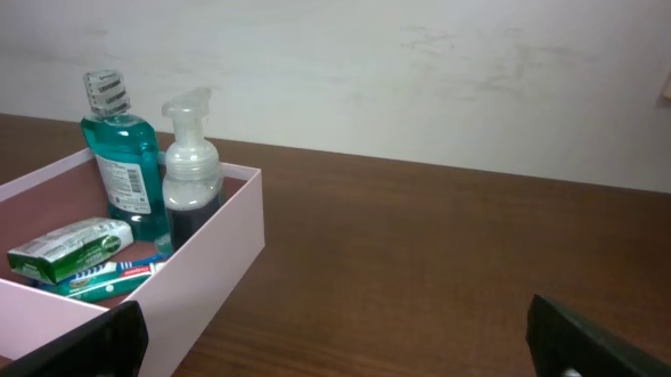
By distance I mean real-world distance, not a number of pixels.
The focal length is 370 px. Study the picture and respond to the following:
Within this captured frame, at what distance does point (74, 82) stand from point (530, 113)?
0.790 m

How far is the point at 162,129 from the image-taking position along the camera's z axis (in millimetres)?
683

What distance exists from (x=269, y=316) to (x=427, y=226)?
0.737ft

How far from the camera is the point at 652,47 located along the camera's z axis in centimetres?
48.8

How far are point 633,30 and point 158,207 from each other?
0.618 m

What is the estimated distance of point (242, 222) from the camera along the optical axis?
329mm

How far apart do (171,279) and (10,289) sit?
0.089 m

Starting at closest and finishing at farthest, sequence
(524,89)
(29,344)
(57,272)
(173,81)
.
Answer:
(29,344) < (57,272) < (524,89) < (173,81)

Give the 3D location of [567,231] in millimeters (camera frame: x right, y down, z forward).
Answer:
(282, 53, 455)

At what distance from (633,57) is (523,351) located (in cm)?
43.8

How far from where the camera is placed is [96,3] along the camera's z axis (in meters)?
0.592

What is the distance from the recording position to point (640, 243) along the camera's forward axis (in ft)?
1.459

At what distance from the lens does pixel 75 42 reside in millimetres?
630

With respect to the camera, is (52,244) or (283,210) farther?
(283,210)

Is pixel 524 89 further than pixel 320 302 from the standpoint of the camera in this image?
Yes

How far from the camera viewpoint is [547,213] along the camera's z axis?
492 millimetres

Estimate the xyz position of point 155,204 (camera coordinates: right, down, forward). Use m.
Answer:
(-0.183, 0.016, 0.370)

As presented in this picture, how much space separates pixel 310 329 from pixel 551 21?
495 mm

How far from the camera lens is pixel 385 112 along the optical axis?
1.945 feet

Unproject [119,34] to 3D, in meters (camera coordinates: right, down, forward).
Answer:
(-0.367, -0.261, 0.609)

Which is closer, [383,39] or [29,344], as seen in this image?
[29,344]

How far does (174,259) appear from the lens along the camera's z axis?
0.236m

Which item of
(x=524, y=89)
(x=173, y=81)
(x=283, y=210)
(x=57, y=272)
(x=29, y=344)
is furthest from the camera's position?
(x=173, y=81)
